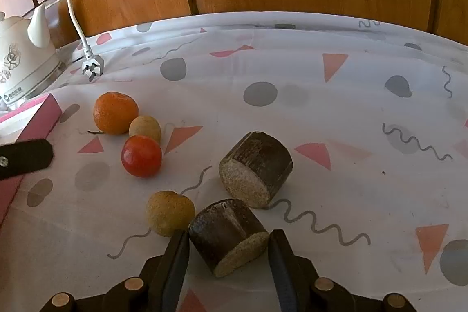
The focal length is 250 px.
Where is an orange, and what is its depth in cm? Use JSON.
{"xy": [114, 111], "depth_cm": 18.7}
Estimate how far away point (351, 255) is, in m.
0.114
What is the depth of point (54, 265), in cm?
12.6
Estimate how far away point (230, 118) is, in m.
0.200
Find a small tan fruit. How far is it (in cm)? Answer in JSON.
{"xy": [168, 212], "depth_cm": 12.3}
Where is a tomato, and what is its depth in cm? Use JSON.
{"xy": [141, 155], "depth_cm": 15.6}
